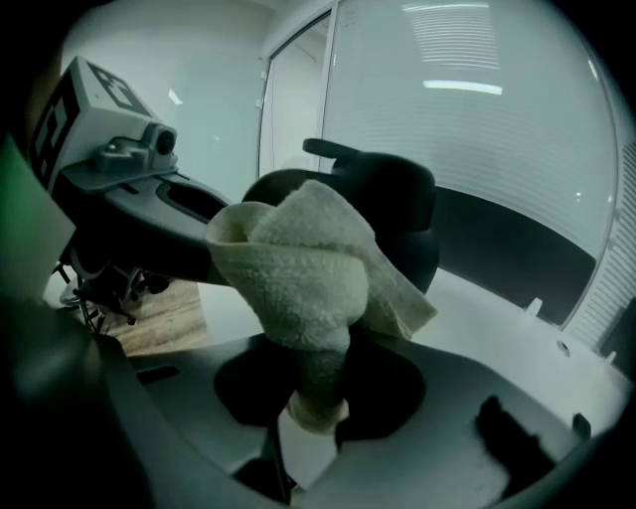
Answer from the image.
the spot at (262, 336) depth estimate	2.9 inches
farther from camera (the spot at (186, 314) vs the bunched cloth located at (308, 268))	the spot at (186, 314)
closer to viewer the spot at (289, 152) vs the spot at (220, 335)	the spot at (220, 335)
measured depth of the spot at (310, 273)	2.6 inches
